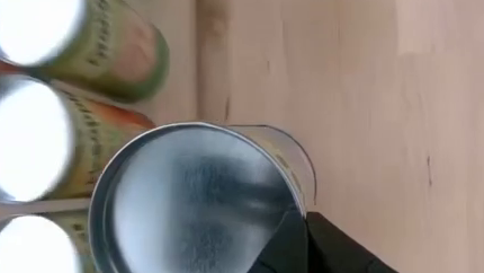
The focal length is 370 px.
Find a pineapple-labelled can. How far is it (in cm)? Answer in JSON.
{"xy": [44, 134], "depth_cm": 19.5}
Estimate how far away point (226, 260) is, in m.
0.113
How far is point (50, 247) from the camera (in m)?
0.191
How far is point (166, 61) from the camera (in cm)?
27.6
